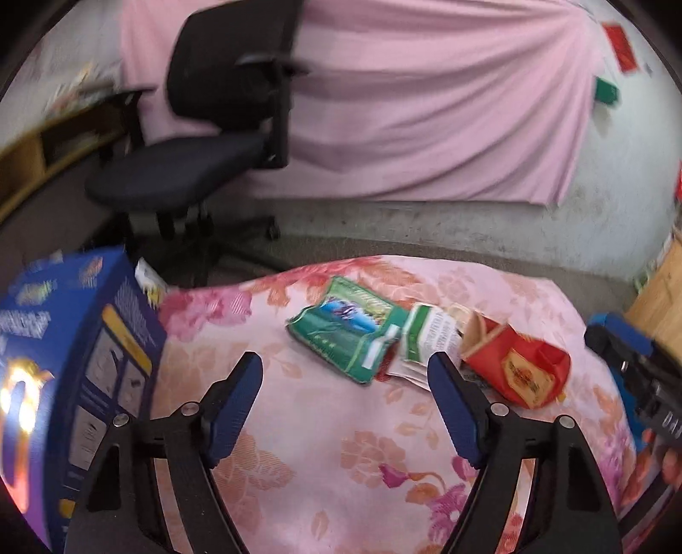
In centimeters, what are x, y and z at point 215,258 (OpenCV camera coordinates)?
(-41.2, -9.3, 77.8)

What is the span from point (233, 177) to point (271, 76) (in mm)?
221

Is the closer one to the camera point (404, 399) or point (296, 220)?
point (404, 399)

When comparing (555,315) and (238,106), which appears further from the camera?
(238,106)

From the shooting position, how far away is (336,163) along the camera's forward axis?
83.6 centimetres

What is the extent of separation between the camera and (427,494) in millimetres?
92

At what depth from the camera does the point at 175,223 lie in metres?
1.007

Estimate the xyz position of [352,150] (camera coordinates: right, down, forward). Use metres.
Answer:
(0.034, -0.464, 0.806)

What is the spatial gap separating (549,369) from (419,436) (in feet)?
0.338

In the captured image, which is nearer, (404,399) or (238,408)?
(238,408)

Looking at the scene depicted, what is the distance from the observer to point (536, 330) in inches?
8.18

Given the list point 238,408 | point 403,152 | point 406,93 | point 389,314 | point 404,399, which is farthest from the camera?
point 403,152

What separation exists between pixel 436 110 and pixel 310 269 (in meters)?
0.832

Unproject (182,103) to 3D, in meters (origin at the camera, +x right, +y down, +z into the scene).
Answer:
(-0.510, -0.585, 0.563)

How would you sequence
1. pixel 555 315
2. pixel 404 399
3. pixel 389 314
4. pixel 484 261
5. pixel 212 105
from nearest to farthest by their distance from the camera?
pixel 404 399, pixel 389 314, pixel 555 315, pixel 212 105, pixel 484 261

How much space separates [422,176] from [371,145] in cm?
21.3

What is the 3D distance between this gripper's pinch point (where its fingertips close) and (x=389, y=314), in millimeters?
68

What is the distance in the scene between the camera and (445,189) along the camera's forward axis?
0.905 m

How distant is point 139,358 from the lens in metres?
0.109

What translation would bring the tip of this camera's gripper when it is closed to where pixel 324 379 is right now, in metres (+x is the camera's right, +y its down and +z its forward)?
(-0.010, 0.018, 0.013)

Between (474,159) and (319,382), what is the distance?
3.246 ft

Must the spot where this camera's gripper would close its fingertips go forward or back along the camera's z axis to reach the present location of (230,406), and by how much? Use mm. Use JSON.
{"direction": "back", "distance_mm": 55}

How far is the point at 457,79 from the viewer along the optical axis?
0.611 m

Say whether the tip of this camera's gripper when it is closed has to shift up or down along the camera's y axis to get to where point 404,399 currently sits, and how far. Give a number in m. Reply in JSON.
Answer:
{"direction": "down", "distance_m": 0.031}

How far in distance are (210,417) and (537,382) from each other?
7.37 inches

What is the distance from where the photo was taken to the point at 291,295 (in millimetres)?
202

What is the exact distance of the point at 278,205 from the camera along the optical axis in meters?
1.017
